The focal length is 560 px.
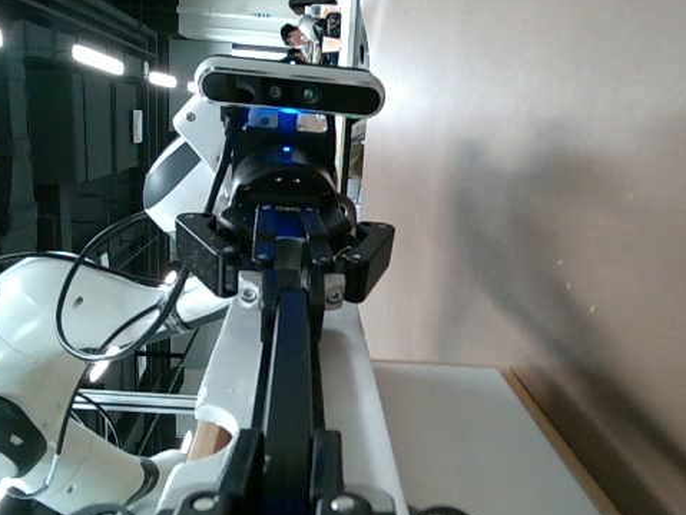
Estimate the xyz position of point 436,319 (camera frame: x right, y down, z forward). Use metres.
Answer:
(0.103, 0.069, 0.617)

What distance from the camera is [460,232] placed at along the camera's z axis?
1.803 ft

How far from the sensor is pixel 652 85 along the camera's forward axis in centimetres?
25.6

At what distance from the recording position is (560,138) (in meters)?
0.346

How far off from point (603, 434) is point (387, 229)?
0.511ft

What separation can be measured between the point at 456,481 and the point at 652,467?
85mm

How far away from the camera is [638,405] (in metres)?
0.255

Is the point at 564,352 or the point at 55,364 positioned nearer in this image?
the point at 564,352

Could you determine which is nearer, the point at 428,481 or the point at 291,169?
the point at 428,481

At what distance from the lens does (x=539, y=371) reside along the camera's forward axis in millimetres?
359

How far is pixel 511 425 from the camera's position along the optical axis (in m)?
0.311

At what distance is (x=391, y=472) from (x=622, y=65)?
0.764 ft

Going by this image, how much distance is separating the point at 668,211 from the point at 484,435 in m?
0.144

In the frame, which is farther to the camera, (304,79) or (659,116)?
(304,79)

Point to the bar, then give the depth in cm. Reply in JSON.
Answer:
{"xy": [287, 388], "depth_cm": 17.4}

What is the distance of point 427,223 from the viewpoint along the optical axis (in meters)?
0.680

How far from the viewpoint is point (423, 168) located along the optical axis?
2.369 ft

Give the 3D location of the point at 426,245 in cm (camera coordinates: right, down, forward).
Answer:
(10.1, -1.5, 68.3)
